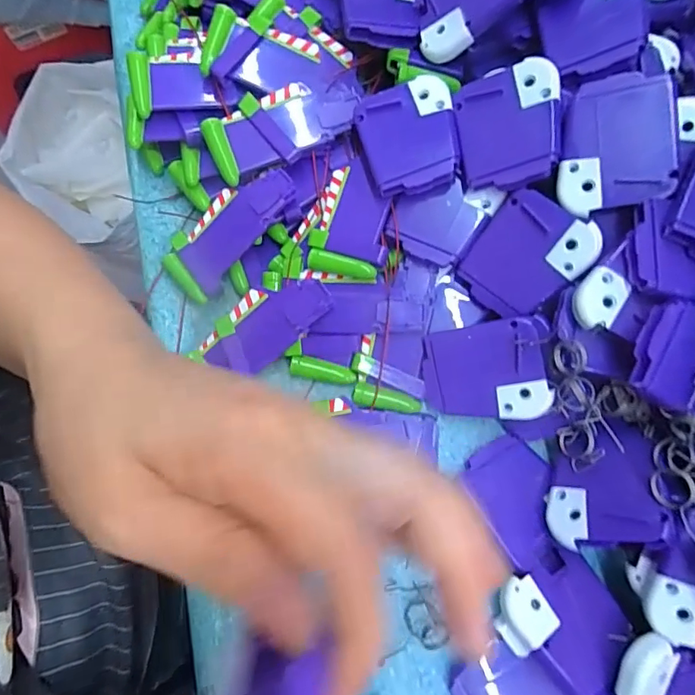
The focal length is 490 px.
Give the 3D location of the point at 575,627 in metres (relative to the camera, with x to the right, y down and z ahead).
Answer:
(0.108, 0.132, 0.239)

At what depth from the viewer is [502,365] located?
0.849ft

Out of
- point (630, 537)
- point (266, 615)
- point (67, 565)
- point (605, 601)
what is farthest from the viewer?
point (67, 565)

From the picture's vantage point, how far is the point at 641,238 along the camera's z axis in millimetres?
229

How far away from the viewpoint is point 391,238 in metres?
0.28

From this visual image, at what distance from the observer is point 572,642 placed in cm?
23.6

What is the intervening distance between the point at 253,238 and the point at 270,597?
0.21 meters

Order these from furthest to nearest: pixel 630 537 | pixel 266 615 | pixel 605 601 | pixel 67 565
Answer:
pixel 67 565 → pixel 605 601 → pixel 630 537 → pixel 266 615

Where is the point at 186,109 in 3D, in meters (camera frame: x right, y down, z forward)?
(-0.095, -0.140, 0.287)

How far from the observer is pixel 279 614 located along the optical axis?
12.1 centimetres

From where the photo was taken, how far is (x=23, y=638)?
0.25 metres

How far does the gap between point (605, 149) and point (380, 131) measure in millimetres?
114

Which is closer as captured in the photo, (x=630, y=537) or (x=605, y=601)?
(x=630, y=537)

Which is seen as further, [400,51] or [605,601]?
[400,51]

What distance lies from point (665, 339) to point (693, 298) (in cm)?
2.4

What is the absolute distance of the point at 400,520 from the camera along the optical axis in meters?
0.14

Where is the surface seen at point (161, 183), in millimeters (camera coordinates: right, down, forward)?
(-121, -107, 318)

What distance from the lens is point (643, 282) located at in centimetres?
22.5

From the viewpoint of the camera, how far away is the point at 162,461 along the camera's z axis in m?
0.12

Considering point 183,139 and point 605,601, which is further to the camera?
point 183,139

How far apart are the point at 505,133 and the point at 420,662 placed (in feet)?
0.90

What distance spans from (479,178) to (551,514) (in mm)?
174

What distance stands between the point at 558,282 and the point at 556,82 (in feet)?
0.33
